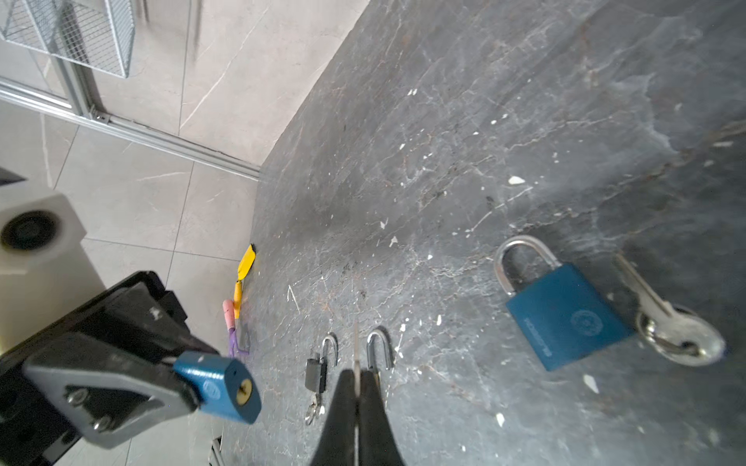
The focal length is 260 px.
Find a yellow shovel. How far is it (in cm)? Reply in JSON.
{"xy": [244, 266], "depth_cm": 68.2}
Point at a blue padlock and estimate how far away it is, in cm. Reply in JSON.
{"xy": [568, 322], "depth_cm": 11.9}
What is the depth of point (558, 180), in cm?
14.4
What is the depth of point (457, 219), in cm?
19.4
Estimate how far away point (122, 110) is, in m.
0.672
